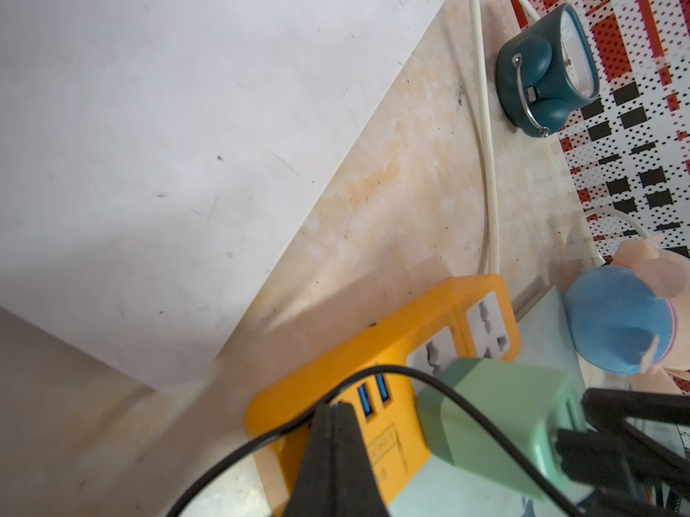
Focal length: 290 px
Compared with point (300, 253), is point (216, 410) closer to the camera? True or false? true
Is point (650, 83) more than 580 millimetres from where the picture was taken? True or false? false
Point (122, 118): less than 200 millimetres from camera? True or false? true
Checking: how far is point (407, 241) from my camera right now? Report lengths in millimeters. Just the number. 179
